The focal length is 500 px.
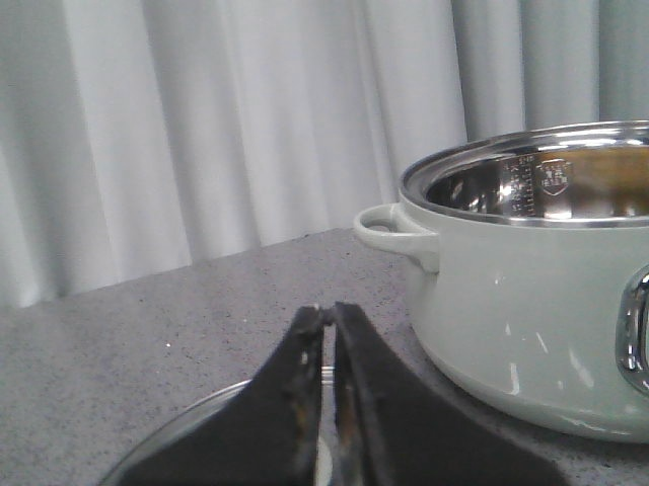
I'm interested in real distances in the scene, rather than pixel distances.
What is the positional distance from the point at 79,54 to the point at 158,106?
0.336ft

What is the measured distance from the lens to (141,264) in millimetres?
669

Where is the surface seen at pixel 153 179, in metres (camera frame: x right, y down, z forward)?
(-0.219, -0.055, 0.642)

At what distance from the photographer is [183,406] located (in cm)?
38.9

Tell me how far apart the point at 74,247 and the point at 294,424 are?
2.191 ft

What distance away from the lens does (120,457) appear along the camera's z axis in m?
0.347

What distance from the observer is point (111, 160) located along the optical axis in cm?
62.5

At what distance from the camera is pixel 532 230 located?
24.2cm

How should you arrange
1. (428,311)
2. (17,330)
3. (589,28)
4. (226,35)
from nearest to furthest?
(428,311) → (17,330) → (226,35) → (589,28)

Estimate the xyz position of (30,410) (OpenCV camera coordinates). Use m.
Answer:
(-0.244, 0.156, 0.418)

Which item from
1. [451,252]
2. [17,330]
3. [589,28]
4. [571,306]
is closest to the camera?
[571,306]

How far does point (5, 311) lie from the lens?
2.105ft

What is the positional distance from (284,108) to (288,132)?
0.102ft

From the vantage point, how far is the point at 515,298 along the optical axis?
258 millimetres

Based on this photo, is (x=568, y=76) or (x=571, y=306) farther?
(x=568, y=76)

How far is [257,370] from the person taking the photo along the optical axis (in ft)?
1.368

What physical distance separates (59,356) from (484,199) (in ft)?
1.425

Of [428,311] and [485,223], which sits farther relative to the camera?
[428,311]

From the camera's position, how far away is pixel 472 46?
0.739m

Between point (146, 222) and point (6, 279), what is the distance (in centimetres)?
18.3

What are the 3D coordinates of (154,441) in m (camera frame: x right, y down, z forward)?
(-0.120, 0.154, 0.355)

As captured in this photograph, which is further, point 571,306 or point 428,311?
point 428,311

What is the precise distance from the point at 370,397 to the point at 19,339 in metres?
0.600
